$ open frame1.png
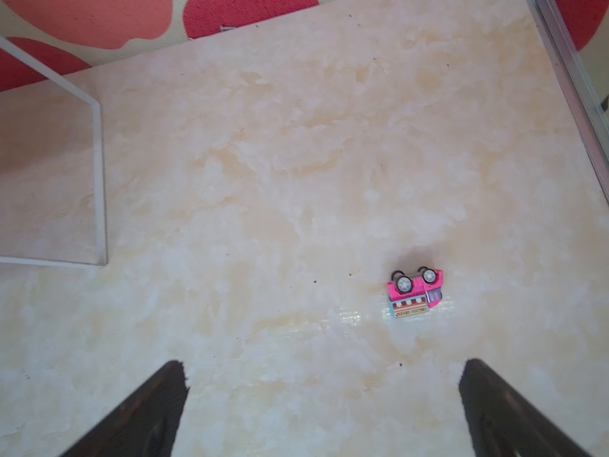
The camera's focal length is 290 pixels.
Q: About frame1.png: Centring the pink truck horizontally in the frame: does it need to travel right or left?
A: left
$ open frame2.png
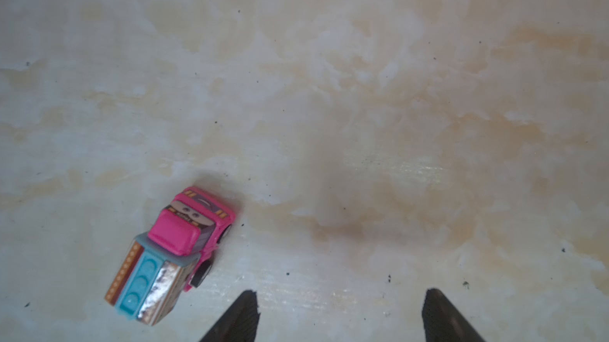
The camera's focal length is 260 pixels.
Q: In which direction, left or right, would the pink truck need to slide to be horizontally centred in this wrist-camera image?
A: right
